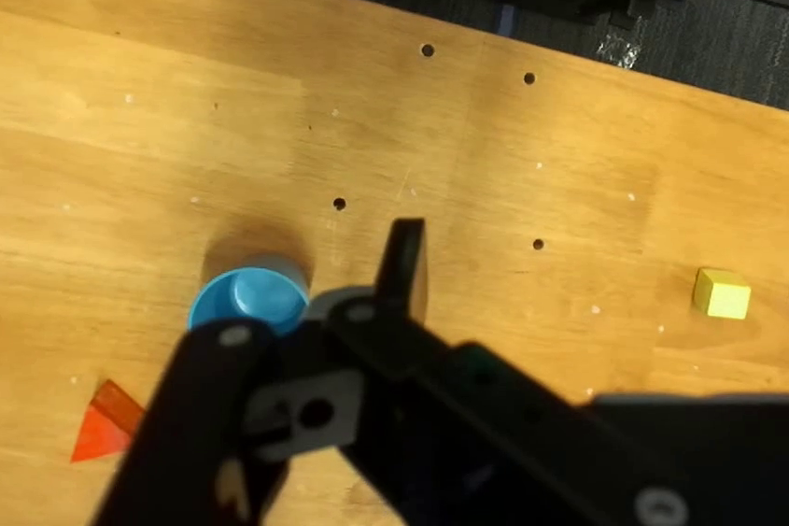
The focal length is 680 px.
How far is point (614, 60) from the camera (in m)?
1.318
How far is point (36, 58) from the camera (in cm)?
47.8
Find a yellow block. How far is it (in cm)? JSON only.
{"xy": [721, 289], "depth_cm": 57.0}
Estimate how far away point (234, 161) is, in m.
0.509
